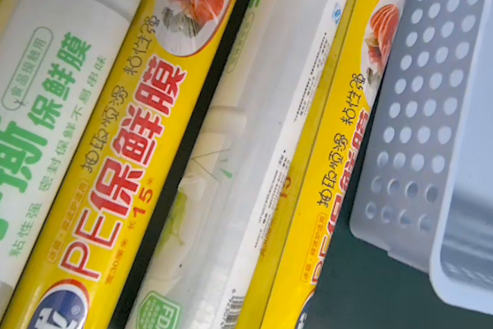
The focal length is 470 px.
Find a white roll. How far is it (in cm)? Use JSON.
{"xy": [193, 289], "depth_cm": 20.4}
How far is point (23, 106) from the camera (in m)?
0.17
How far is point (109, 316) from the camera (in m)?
0.20
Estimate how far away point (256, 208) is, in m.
0.22
